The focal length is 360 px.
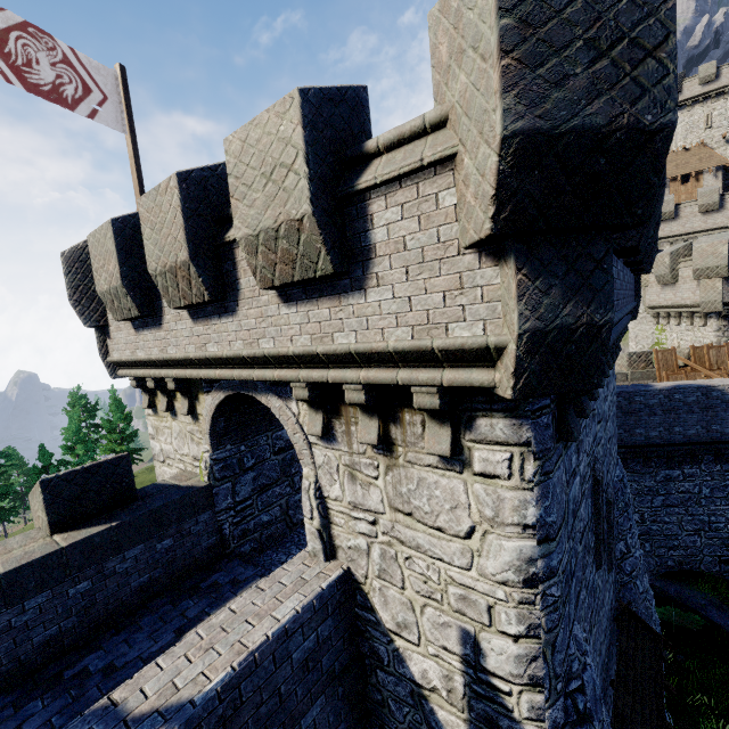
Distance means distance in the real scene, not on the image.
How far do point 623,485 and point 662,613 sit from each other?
36.1 feet

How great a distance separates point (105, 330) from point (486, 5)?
9.99 m

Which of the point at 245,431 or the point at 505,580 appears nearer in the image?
the point at 505,580

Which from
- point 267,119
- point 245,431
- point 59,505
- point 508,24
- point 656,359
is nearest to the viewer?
point 508,24

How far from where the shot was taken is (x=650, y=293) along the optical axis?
78.3 feet

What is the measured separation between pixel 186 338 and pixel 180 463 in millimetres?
3685

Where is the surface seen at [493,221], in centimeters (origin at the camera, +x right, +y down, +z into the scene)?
(97, -107, 273)

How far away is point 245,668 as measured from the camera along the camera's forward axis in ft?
13.6

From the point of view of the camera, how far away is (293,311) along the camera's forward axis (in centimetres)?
480

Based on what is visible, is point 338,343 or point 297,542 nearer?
point 338,343

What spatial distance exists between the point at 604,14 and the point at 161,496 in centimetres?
890

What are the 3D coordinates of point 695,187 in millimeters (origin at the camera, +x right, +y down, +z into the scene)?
(36852, -19726, 40594)

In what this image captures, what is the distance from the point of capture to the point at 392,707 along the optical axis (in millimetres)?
5512

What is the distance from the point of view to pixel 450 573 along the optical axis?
14.8ft

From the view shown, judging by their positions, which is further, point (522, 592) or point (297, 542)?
point (297, 542)

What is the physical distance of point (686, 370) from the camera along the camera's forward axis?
19.0m

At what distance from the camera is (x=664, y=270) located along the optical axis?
851 inches

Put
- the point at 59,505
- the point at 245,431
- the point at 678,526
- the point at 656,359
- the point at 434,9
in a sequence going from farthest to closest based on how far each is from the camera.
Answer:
the point at 656,359 → the point at 678,526 → the point at 245,431 → the point at 59,505 → the point at 434,9

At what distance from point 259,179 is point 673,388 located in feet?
63.5

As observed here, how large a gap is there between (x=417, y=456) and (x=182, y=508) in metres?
5.29

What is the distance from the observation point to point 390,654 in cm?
536

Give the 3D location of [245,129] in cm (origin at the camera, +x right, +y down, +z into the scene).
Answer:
(-134, -264, 409)

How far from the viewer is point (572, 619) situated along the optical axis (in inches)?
193
